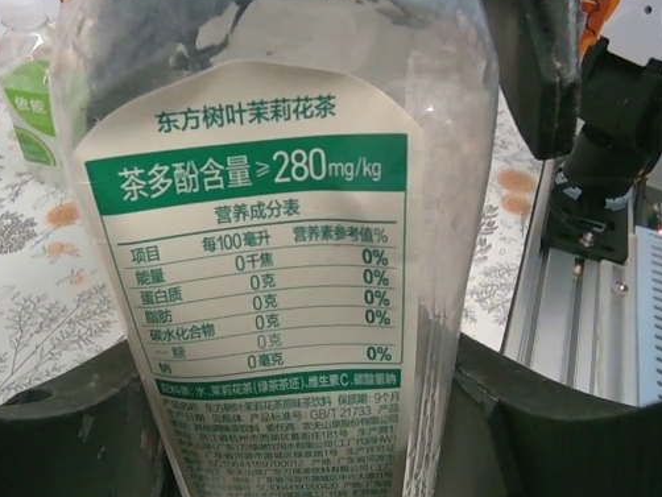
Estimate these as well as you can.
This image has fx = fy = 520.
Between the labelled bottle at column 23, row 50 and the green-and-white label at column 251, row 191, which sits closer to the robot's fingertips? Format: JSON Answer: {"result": "green-and-white label"}
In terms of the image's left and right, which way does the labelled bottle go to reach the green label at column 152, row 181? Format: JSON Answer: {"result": "right"}
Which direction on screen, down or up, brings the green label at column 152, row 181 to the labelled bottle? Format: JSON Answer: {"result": "up"}
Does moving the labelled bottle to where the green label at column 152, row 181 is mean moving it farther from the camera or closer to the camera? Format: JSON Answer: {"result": "closer"}
